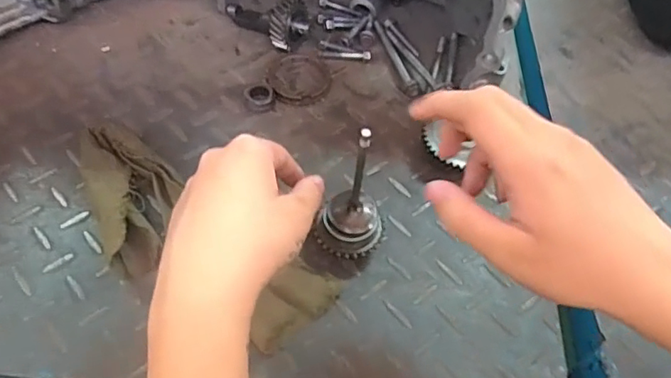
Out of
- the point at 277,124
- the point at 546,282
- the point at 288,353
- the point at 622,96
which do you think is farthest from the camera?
the point at 622,96

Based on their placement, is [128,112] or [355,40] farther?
[355,40]

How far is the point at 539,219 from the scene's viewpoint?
10.17 inches

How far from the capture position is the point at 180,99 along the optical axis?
0.506m

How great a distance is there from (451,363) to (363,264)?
9.6cm

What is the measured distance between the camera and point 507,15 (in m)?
0.498

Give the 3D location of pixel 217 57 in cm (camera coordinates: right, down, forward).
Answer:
(-11.7, -13.1, 54.2)

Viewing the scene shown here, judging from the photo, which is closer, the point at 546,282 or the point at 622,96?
the point at 546,282

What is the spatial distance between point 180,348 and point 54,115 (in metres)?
0.332

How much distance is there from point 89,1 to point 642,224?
542 millimetres

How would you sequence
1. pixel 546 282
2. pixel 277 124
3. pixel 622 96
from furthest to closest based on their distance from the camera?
1. pixel 622 96
2. pixel 277 124
3. pixel 546 282

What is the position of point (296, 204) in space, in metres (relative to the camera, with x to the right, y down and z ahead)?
(-0.022, 0.009, 0.312)

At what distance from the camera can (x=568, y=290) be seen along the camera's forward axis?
0.866ft

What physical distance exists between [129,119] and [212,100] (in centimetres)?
7.6

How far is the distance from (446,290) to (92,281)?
0.267 metres

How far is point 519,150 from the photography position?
25.9 centimetres

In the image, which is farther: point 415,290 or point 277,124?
point 277,124

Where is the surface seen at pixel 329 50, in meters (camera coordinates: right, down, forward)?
(-0.006, -0.139, 0.546)

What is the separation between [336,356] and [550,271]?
0.175 m

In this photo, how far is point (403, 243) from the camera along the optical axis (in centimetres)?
43.5

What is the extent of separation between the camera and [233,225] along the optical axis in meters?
0.279

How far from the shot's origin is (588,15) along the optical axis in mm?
620

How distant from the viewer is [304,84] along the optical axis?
526mm
